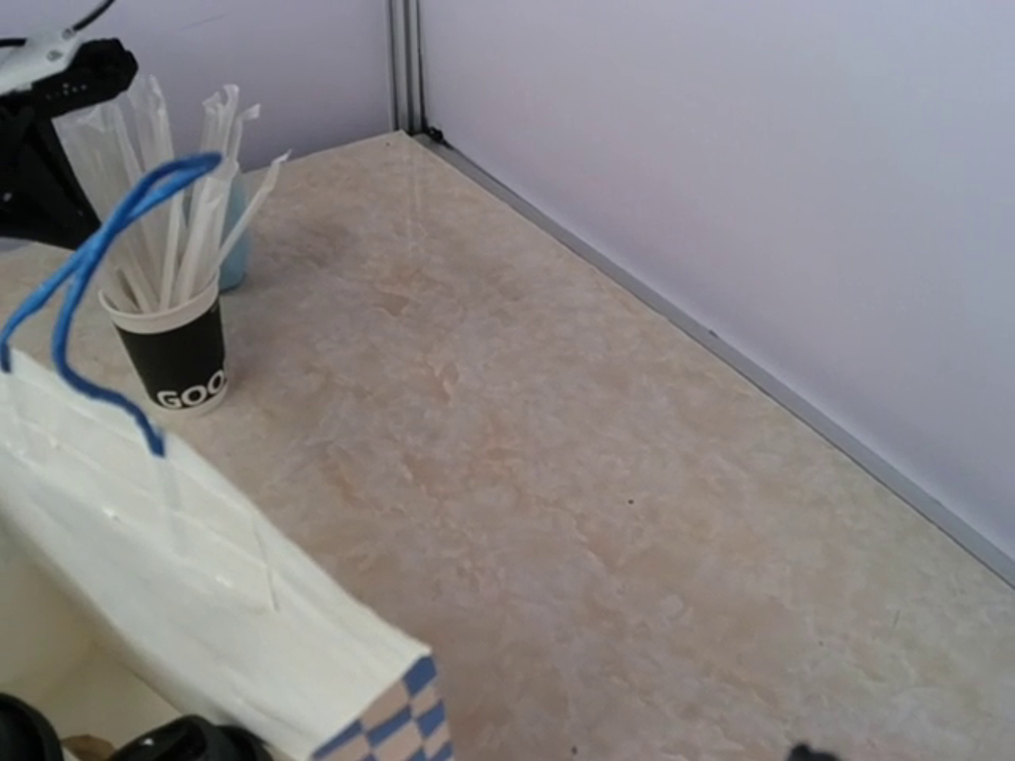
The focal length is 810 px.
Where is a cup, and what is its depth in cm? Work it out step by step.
Pixel: (175, 344)
Endpoints: (130, 356), (223, 344)
Apparent size = sqrt((223 - 130)**2 + (356 - 344)**2) = 94 px
True size ~ 7.0 cm
Distance = focal length * true size / apparent size = 810 * 7.0 / 94 = 60.3 cm
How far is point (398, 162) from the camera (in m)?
0.940
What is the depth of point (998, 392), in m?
0.497
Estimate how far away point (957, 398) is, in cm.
52.9
